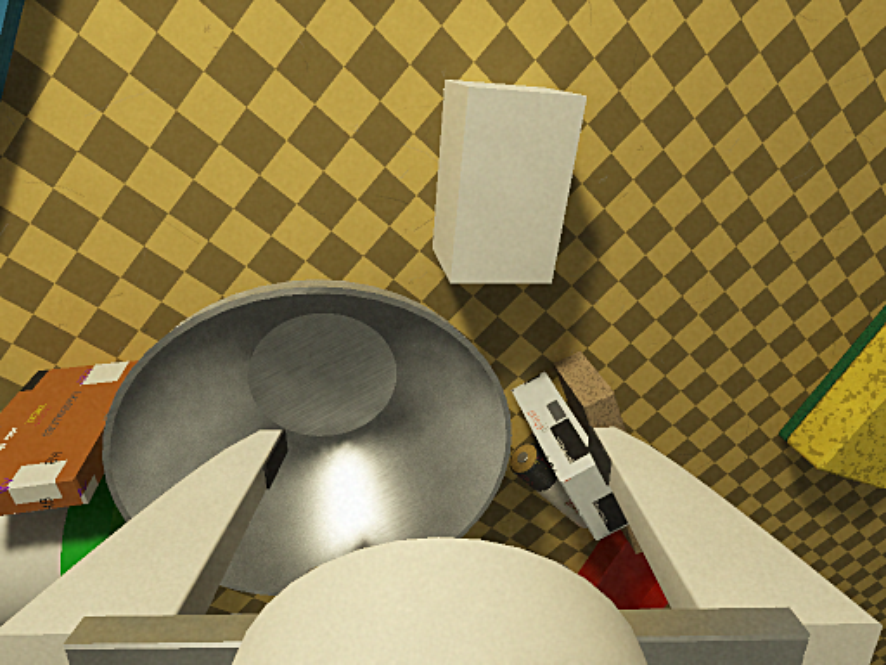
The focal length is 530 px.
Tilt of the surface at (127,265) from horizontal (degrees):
0
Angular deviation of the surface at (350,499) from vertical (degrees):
35
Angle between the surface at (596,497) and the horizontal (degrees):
0
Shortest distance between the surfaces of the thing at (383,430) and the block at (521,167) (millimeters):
14
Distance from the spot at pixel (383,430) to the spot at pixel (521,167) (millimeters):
134
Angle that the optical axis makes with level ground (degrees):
60
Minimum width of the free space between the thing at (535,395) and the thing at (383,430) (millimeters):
25
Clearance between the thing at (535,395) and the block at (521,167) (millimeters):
67
